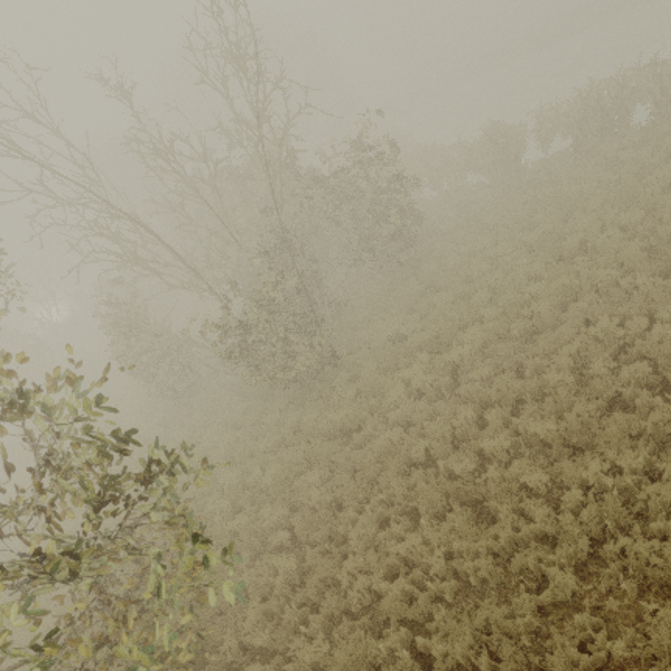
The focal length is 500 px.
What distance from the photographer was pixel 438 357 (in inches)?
448

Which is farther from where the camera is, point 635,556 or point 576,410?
point 576,410

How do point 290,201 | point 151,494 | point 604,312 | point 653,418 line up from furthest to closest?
point 290,201
point 604,312
point 653,418
point 151,494

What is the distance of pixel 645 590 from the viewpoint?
5814 millimetres

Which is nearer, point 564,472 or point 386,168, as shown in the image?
point 564,472

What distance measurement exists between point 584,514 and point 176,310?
31554 mm

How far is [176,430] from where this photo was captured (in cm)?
1685

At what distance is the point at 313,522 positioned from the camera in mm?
9510

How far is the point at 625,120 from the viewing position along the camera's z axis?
59.2 feet

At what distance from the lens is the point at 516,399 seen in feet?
32.4

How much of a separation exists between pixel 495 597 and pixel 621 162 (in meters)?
14.9

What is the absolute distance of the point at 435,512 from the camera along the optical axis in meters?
8.56

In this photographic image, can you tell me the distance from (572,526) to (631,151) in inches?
552

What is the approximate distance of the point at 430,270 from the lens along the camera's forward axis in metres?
16.9

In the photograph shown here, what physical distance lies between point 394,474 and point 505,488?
7.11 feet

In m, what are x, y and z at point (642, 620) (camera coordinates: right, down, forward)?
(3.65, 3.40, 5.57)

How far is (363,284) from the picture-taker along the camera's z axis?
19.0m

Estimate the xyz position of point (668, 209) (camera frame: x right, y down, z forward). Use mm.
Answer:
(8147, -3044, 12164)

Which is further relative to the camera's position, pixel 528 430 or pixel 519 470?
pixel 528 430

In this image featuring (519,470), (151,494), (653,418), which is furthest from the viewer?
(519,470)

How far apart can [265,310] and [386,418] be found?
4166 mm

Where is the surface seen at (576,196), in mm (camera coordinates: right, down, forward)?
(7089, -4014, 14720)
